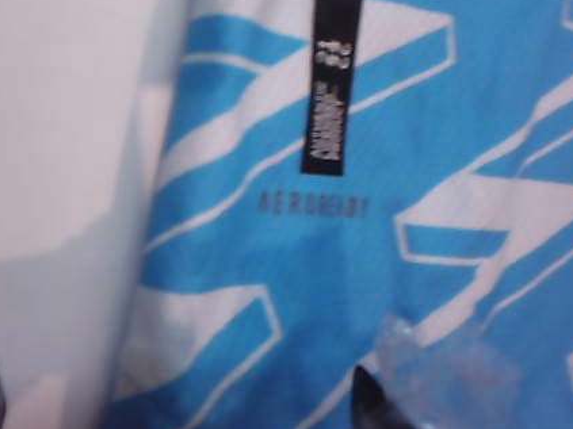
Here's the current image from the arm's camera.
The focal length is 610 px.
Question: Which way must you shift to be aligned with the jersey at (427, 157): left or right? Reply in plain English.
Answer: From the hand's current position, the jersey at (427, 157) is to the right.

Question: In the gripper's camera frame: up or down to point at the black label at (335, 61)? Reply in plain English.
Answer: Seen from the hand camera, aiming at the black label at (335, 61) calls for a shift up.

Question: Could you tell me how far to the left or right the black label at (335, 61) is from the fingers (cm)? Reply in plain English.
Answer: I need to move sideways to line up with the black label at (335, 61), and the move is 3.2 cm to the right.

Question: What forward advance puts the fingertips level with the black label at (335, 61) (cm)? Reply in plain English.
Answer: The along-axis distance from the fingertips to the black label at (335, 61) works out to 7.2 cm.

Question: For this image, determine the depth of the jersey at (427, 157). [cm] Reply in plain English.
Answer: The estimated depth of the jersey at (427, 157) from the camera is 15.9 cm.

